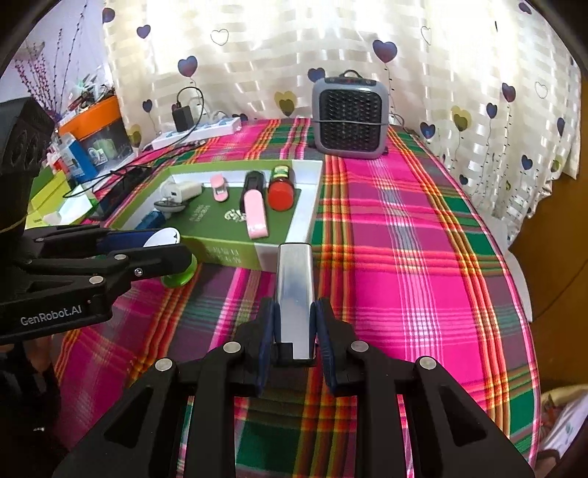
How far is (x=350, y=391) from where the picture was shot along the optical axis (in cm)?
6.7

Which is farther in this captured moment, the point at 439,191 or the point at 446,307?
the point at 439,191

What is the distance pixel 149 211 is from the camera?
0.917ft

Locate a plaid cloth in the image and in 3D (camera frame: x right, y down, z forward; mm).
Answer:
(423,257), at (127, 11, 193)

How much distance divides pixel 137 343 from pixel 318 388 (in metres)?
0.15

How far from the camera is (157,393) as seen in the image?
0.05m

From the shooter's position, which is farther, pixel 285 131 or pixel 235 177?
pixel 285 131

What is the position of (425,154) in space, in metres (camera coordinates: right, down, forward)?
(0.262, -0.182, 0.362)

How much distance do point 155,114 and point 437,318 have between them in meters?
0.83

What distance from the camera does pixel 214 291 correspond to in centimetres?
18.8

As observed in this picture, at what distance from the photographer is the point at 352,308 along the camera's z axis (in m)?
0.17

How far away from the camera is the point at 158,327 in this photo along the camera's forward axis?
0.536 feet

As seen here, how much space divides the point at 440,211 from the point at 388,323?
17.4 centimetres

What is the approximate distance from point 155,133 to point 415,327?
0.81 metres

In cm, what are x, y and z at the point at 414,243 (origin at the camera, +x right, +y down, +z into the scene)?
(12.4, -0.3, 20.6)

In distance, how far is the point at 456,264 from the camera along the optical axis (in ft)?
0.60

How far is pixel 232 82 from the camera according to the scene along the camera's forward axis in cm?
46.4

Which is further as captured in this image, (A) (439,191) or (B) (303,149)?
(B) (303,149)
